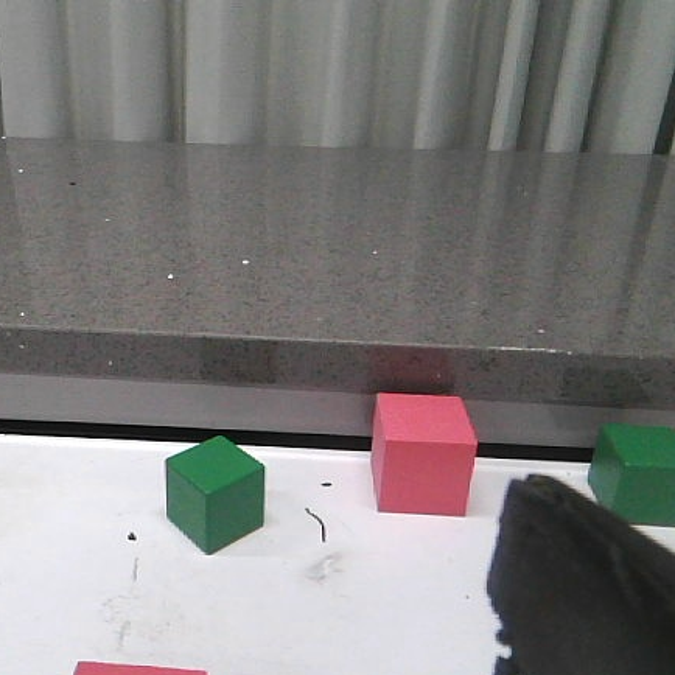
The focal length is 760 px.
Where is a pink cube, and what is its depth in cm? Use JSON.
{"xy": [422, 434], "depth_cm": 50.4}
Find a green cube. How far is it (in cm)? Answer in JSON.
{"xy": [215, 481], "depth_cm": 47.7}
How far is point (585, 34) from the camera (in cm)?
104.2
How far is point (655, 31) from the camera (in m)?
1.028
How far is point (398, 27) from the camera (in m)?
1.084
